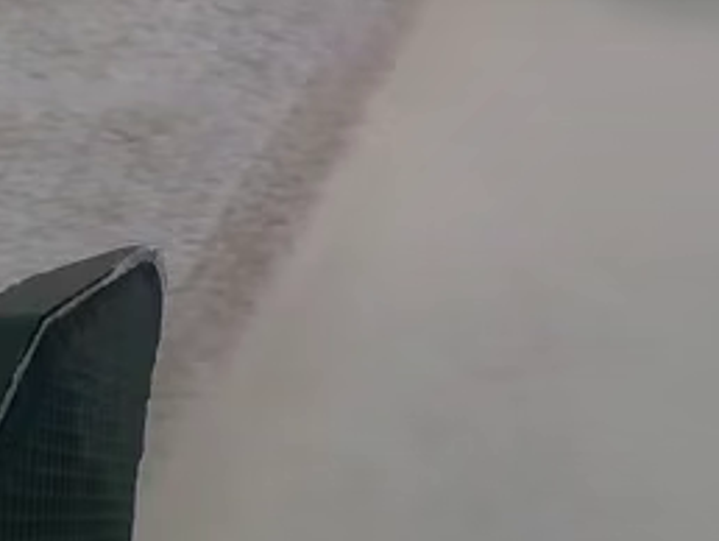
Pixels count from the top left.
Q: camera distance: the surface at [500, 322] less than the surface at [424, 85]? True or false?
A: True.
Q: What's the camera depth reading for the surface at [48, 196]?
A: 21.5cm.
Q: What's the camera's distance to the surface at [372, 71]?
A: 24.0cm.
Q: From the camera's point of view, is the surface at [366, 135] more than 40cm away? True or false?
A: False.
Q: In this picture, how far from the camera is the surface at [363, 269]?
A: 20.3cm.
Q: Estimate, in the real 3D scene, the distance from the surface at [48, 196] to the surface at [424, 85].
A: 8.1cm.
Q: distance from camera to the surface at [87, 188]?
A: 21.6cm.
